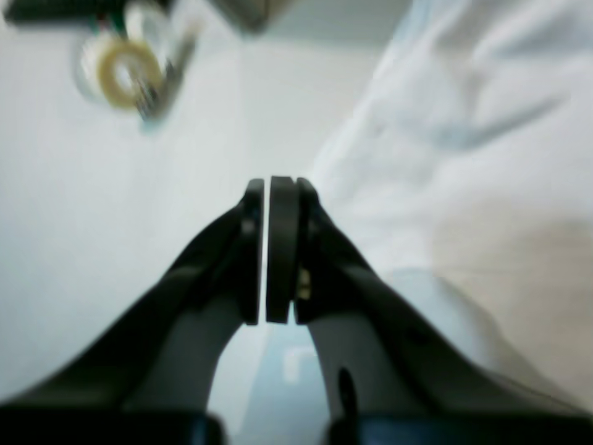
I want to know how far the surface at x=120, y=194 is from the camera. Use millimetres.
approximately 289 millimetres
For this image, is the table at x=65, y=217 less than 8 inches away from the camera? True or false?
false
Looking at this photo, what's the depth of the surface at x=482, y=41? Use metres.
approximately 0.176 metres
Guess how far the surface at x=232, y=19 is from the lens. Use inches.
approximately 9.8 inches
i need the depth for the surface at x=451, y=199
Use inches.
approximately 6.5 inches
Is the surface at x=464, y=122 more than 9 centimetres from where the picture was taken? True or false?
true
